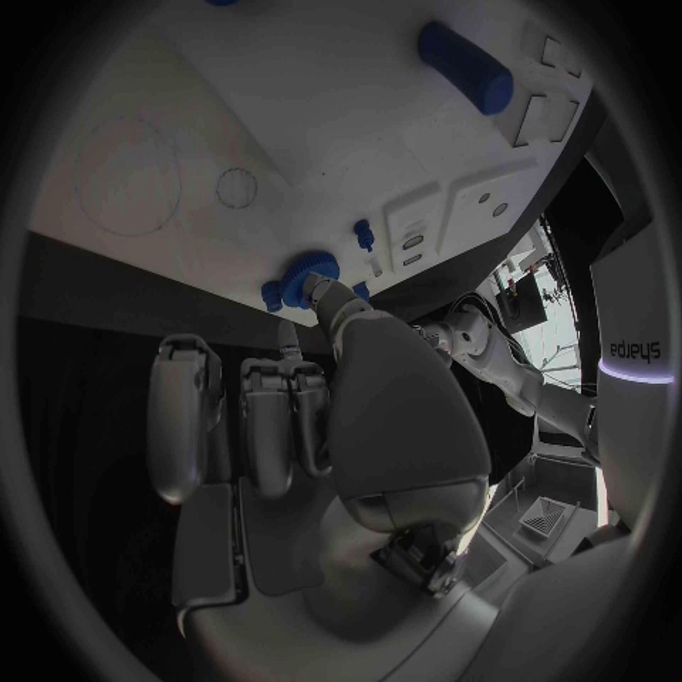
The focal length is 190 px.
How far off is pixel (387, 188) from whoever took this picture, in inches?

4.8in

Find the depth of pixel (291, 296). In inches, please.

7.1in

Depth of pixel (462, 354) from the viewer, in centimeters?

38.5cm

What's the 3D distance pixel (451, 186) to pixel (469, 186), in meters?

0.018m

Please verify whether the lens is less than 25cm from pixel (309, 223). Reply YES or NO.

YES

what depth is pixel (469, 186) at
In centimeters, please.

12.2cm

